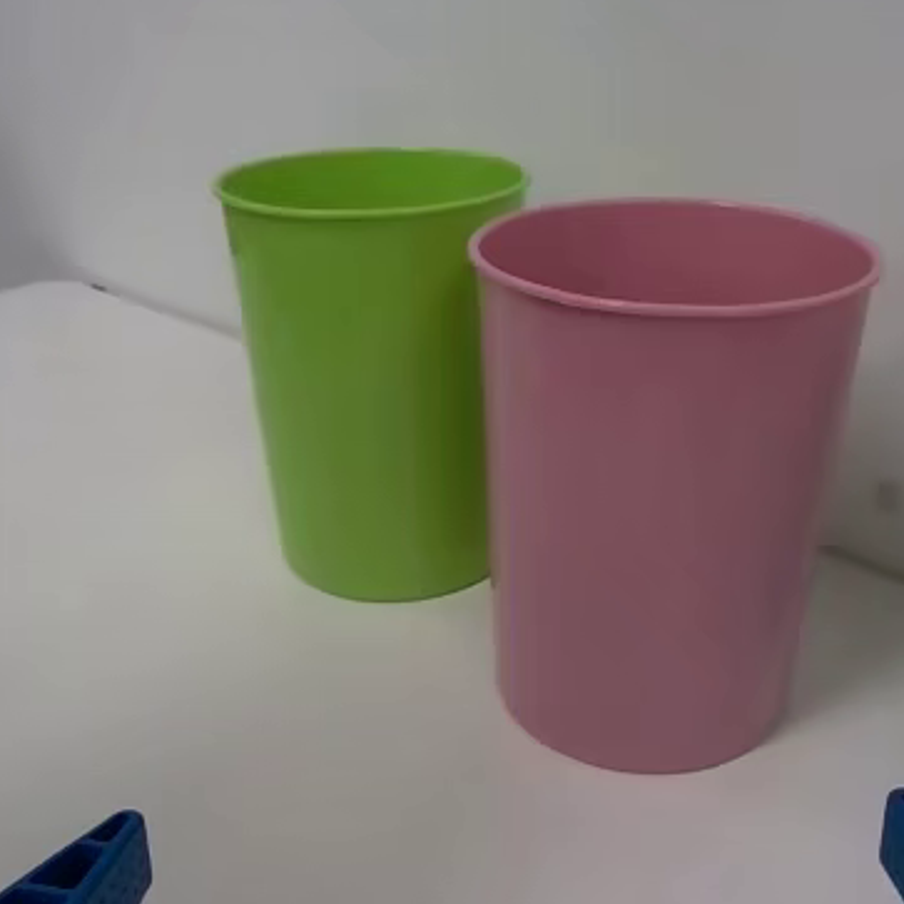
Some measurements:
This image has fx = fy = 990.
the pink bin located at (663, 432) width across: 14 centimeters
